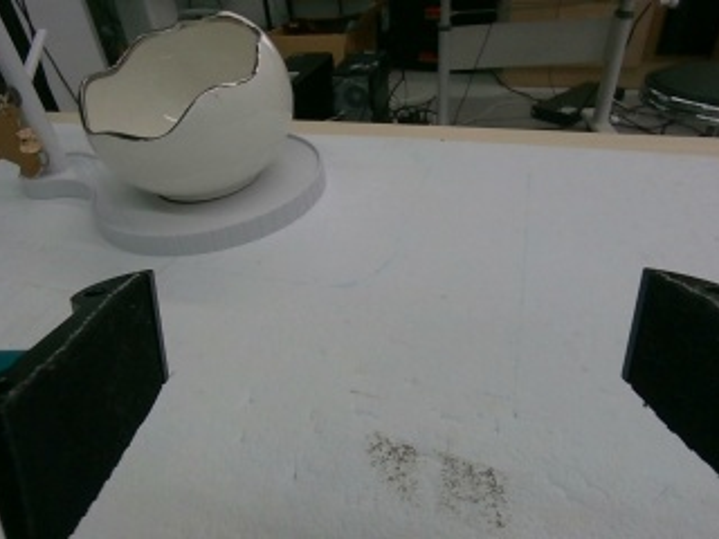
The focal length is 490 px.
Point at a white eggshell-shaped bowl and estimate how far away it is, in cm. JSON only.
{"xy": [160, 117], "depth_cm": 35.8}
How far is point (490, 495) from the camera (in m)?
0.166
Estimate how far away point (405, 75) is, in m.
2.596
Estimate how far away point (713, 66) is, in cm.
104.9
